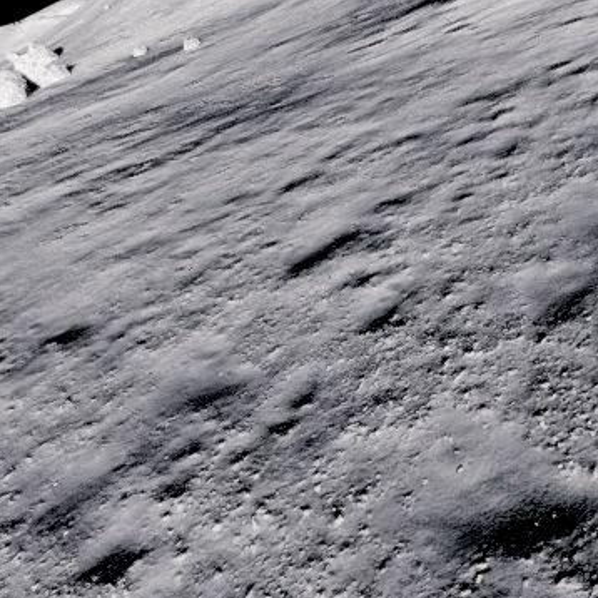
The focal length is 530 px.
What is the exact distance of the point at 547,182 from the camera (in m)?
7.35

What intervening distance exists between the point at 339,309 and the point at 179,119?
1483cm

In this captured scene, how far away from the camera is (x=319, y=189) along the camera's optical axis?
1035cm

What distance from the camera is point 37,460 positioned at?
752 cm

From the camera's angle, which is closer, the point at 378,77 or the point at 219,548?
the point at 219,548

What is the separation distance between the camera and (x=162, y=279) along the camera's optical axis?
33.1 feet

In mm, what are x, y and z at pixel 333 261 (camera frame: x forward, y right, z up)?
(8175, 554, 603)

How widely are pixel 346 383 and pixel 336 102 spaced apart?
1026cm

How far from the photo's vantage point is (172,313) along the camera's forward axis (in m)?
8.99

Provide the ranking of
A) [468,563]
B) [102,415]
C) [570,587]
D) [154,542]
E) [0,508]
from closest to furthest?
[570,587]
[468,563]
[154,542]
[0,508]
[102,415]

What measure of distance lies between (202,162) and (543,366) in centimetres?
1152

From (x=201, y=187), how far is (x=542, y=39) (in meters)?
9.20

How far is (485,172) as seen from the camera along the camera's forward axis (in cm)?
829

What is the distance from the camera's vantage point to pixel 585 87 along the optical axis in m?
9.15

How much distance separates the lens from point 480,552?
13.5 ft

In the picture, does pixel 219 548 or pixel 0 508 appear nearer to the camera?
pixel 219 548

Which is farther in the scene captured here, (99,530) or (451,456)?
(99,530)

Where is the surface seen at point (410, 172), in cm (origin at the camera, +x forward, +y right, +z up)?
(936, 203, 232)

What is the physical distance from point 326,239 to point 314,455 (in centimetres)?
409

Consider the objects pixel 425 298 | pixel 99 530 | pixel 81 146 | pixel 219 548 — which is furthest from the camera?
pixel 81 146

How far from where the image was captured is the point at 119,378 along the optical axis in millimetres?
8193

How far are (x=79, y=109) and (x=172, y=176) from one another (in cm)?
1918

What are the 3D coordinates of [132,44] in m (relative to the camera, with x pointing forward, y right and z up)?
(43.52, -13.12, 20.62)
